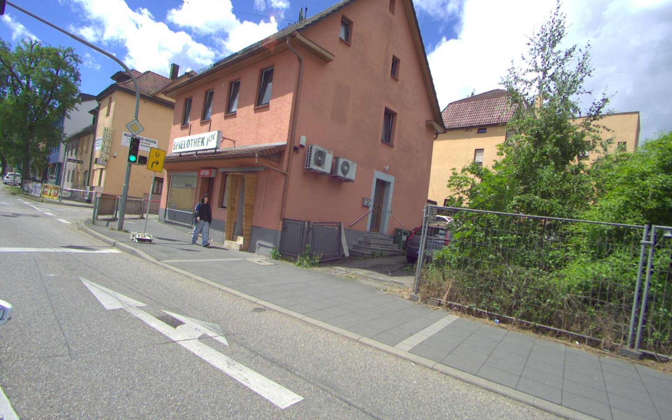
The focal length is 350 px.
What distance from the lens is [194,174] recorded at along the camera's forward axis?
590 inches

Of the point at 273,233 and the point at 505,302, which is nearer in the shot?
the point at 505,302

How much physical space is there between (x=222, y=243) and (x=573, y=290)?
1069 cm

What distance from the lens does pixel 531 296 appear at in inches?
245

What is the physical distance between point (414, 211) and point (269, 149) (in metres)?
8.28

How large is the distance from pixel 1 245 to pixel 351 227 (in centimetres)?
960

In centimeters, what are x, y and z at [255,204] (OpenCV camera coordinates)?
(-270, -47, 1139)

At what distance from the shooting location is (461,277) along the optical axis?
22.2ft

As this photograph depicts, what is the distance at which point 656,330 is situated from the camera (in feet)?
16.9

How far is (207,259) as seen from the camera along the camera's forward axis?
354 inches

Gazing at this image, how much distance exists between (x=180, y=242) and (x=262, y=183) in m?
3.34

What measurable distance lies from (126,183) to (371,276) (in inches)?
953

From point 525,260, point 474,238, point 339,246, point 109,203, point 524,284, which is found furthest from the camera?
point 109,203

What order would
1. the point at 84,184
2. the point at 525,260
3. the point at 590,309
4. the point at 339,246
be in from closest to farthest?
the point at 590,309, the point at 525,260, the point at 339,246, the point at 84,184

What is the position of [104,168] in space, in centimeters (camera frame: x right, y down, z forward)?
(-1708, -361, 2534)

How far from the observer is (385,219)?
47.8 ft

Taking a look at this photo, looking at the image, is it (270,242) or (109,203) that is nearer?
(270,242)

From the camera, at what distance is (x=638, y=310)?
5.29m

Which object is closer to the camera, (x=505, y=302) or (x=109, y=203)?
(x=505, y=302)

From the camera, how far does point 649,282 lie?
5169 millimetres

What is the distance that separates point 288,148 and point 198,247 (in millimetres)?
4022

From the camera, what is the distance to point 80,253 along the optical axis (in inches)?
311

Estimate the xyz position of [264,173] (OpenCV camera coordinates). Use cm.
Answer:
(-240, -145, 1128)
